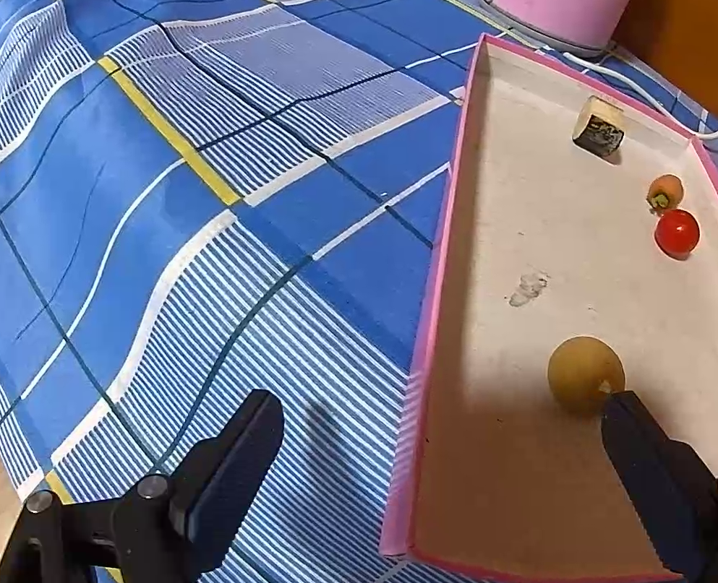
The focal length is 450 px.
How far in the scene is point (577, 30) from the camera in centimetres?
32.4

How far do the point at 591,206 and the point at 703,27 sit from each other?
416 mm

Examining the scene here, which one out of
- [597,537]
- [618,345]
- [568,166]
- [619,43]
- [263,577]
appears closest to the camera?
[597,537]

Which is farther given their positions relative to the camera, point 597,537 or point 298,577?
point 298,577

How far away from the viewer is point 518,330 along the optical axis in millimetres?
159

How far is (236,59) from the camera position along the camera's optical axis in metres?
0.235

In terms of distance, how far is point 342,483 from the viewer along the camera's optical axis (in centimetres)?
14.2

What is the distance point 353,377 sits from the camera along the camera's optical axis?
14.5cm

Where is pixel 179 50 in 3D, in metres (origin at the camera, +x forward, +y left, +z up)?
(0.234, 0.120, 0.146)

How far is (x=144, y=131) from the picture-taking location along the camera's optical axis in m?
0.186

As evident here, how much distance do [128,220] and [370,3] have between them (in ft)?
0.929

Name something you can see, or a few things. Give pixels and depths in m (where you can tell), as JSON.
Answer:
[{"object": "pink-rimmed tray", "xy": [437, 315]}, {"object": "dark block", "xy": [599, 125], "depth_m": 0.225}, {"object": "green stalk", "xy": [666, 191], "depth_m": 0.215}, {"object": "yellow-green round fruit", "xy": [581, 372], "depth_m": 0.129}, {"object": "red tomato", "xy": [674, 233], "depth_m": 0.193}]

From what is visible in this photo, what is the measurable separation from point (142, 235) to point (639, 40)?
1.905ft

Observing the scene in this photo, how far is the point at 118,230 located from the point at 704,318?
0.954 feet

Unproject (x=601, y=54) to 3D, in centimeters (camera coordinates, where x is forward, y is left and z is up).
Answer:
(37.8, -25.3, 25.9)

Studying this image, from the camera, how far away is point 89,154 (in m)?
0.189

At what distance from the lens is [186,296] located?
0.524 feet

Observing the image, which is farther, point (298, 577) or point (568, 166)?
point (568, 166)
